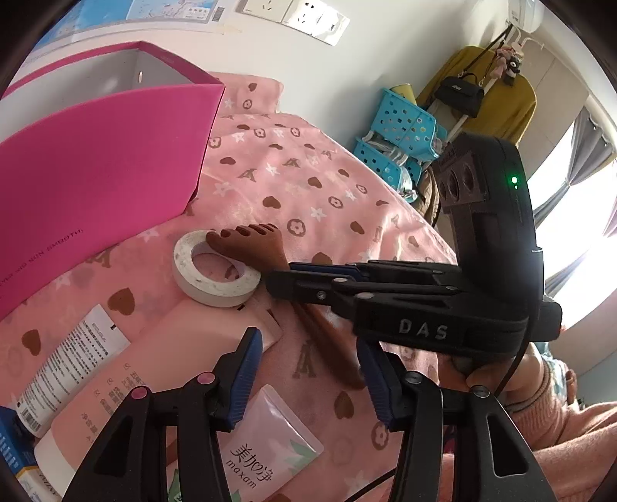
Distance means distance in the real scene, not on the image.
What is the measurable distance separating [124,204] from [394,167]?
0.784 m

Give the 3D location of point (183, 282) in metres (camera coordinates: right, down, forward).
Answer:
(-0.070, 0.006, 0.120)

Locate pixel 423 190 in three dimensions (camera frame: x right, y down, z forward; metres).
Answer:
(0.520, -0.370, 0.946)

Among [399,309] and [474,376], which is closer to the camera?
[399,309]

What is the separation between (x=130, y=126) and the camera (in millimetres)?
74

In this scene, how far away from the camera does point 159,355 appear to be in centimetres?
9.2

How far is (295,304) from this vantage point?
0.513 feet

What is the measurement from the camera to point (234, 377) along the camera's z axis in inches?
3.05

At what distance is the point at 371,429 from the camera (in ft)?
0.424

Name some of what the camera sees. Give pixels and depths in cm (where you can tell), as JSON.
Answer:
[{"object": "cloth", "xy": [309, 185], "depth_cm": 26.0}, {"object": "tape roll", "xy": [214, 270], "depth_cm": 15.1}, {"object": "back scratcher", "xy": [255, 247], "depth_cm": 14.9}, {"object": "box", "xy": [100, 162]}, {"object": "sachet", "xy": [266, 456], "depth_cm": 8.8}]

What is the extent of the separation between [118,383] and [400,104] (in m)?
0.866

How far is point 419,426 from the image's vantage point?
51 mm

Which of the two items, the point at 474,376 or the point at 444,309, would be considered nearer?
the point at 444,309

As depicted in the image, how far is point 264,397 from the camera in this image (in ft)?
0.366

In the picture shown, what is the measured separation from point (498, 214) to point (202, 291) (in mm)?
152

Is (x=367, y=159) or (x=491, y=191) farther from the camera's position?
(x=367, y=159)

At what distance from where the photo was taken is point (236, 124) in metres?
0.285

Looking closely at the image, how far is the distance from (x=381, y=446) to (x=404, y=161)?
0.797 m
